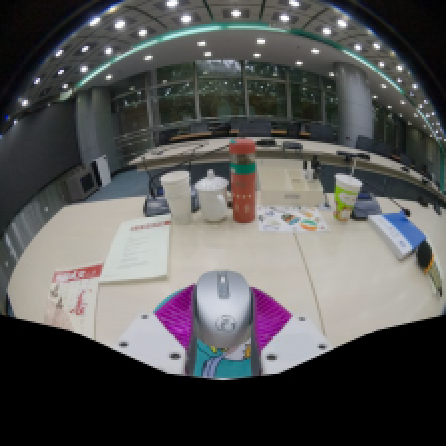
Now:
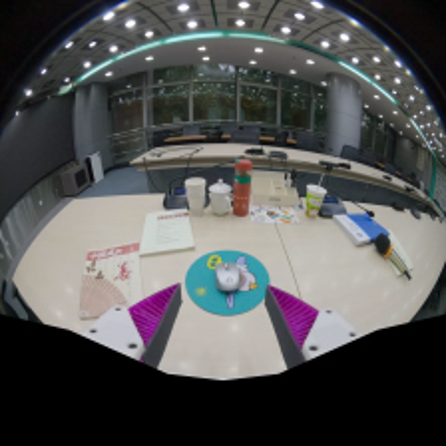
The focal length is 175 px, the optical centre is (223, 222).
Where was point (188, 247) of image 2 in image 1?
[157, 276]
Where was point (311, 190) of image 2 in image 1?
[343, 182]
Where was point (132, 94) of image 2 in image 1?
[137, 96]
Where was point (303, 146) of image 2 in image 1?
[317, 138]
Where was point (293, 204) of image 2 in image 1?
[317, 202]
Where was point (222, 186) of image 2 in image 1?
[213, 180]
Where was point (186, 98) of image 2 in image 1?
[193, 97]
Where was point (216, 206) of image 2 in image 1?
[206, 209]
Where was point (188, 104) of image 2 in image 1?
[194, 102]
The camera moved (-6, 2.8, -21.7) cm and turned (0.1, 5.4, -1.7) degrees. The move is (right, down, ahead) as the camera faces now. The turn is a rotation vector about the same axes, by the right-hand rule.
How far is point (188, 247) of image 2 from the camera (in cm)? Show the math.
Same point in image 1: (157, 276)
Lens distortion: too large to triangulate
Depth ≈ 53.4 cm
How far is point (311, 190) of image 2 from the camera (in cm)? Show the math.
Same point in image 1: (343, 182)
Lens distortion: too large to triangulate
Depth ≈ 63.5 cm
